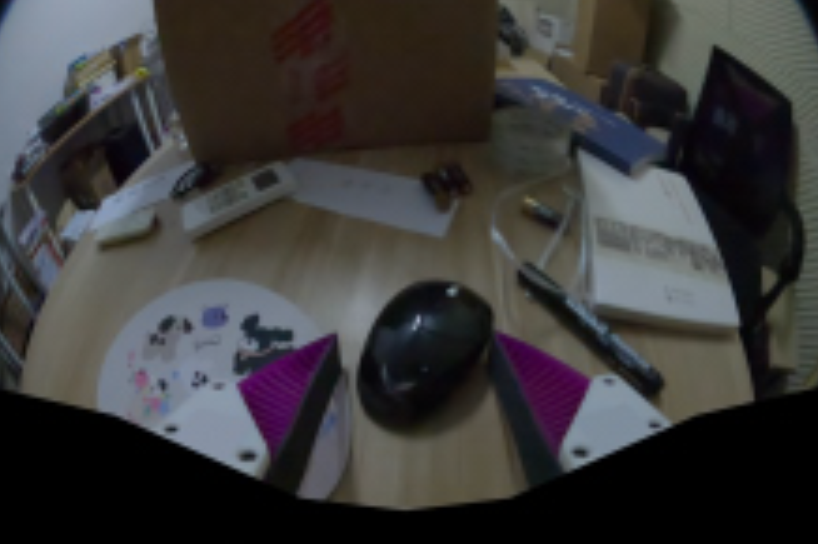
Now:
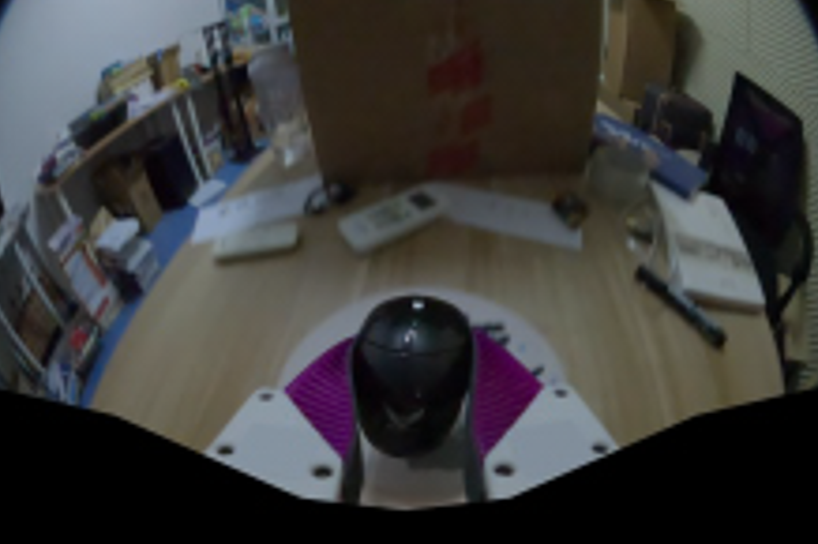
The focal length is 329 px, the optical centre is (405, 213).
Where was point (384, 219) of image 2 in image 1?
[222, 200]
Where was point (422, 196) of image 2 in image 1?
[269, 174]
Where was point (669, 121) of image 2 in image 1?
[638, 98]
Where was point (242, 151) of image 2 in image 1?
hidden
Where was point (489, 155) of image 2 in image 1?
[357, 124]
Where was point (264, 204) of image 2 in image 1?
[148, 189]
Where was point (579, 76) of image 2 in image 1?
[464, 22]
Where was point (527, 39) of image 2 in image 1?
out of view
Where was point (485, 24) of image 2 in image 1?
out of view
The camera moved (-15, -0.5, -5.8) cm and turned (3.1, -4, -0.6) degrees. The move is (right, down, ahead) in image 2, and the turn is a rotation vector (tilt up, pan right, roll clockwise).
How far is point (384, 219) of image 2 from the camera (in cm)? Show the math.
Match in image 1: (222, 200)
Lens distortion: too large to triangulate
Estimated depth ≈ 38.4 cm
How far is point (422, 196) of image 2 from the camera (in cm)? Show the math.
Match in image 1: (269, 174)
Lens distortion: too large to triangulate
Estimated depth ≈ 41.4 cm
